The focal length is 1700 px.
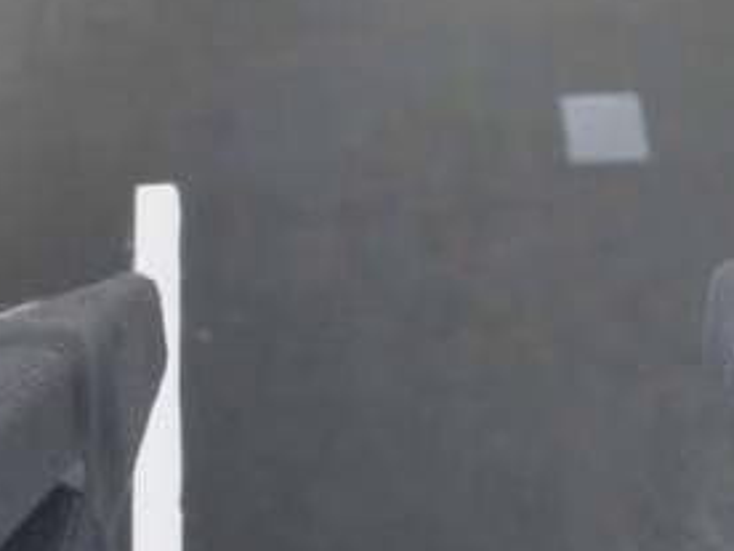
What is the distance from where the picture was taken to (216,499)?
35.1cm

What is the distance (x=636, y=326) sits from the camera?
37.0 cm

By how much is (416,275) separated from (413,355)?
0.76 inches

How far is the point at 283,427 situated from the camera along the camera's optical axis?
1.176 feet

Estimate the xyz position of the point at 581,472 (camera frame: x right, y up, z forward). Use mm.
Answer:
(45, -41, 354)

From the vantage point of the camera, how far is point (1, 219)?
1.248ft

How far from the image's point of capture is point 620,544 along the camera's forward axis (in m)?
0.35

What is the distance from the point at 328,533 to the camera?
1.142 ft

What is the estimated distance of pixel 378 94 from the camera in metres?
0.40

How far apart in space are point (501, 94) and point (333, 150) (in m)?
0.04

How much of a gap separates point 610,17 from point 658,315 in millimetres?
80

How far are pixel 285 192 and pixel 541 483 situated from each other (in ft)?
0.29

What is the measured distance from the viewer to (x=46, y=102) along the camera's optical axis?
1.295 feet

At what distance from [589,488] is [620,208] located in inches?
2.67

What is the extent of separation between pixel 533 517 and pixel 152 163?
4.65 inches

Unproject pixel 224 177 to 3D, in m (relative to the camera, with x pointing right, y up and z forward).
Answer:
(-0.032, 0.022, 0.386)

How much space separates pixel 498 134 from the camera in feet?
1.29

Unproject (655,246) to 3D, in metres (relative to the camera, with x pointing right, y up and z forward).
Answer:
(0.065, 0.007, 0.379)
